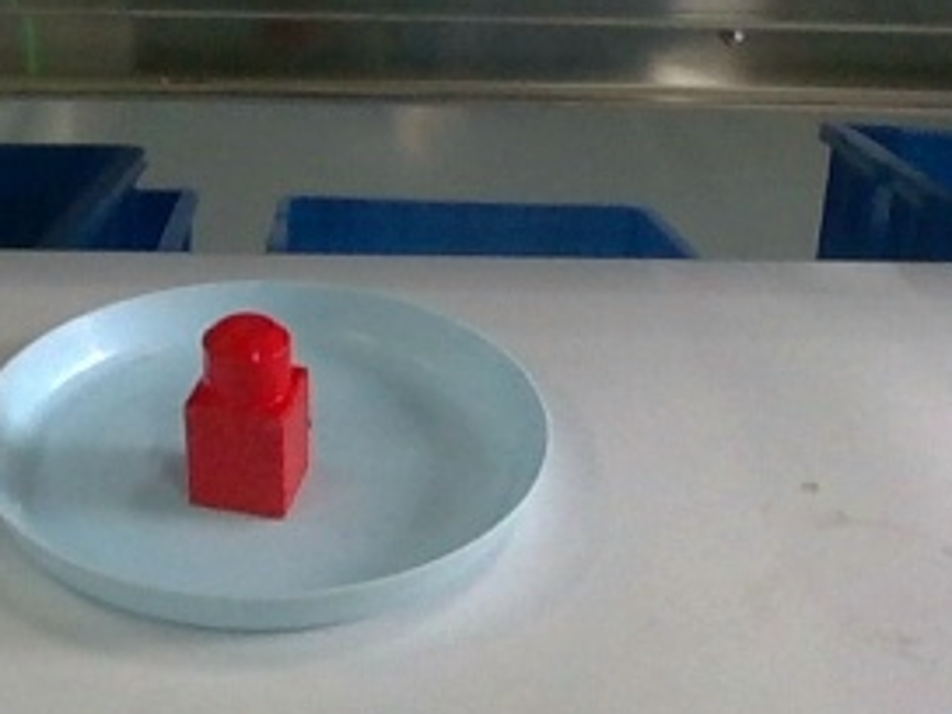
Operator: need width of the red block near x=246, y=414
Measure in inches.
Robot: Best guess: 1.5 inches.
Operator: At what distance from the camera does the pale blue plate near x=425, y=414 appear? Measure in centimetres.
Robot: Approximately 48.4 centimetres.
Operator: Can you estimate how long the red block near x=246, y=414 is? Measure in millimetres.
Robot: Probably 61 millimetres.
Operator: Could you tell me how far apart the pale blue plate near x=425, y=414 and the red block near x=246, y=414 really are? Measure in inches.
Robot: Best guess: 3.5 inches.
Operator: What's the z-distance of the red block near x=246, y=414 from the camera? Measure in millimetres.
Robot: Roughly 415 millimetres.
